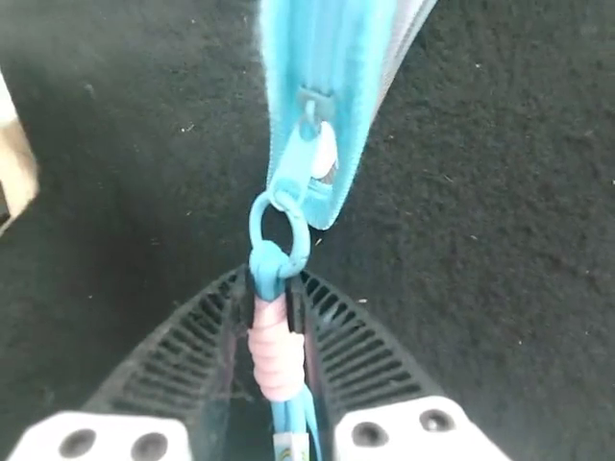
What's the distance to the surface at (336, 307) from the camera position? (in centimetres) 11.1
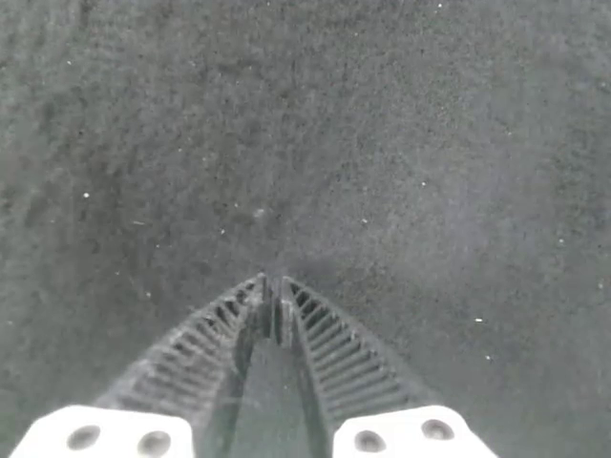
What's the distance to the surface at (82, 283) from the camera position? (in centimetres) 14.8
